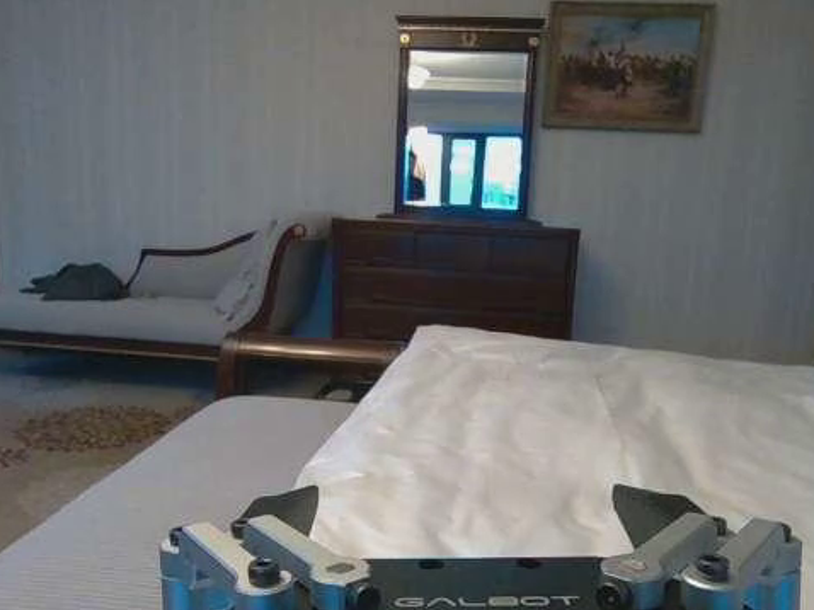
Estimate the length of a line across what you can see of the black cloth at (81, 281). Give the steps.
Actual size ≈ 47.3 cm
Edge pixels: (31, 281), (121, 281)
Size in the image = 121 - 31 = 90 px
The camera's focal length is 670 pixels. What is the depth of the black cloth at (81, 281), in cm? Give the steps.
Distance from the camera = focal length * actual size / size in the image = 670 * 47.3 / 90 = 352.1 cm
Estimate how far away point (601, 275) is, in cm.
350.7
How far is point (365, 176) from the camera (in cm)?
351.4
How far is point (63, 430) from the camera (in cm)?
261.6
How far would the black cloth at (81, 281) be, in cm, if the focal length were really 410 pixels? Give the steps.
Distance from the camera = focal length * actual size / size in the image = 410 * 47.3 / 90 = 215.5 cm
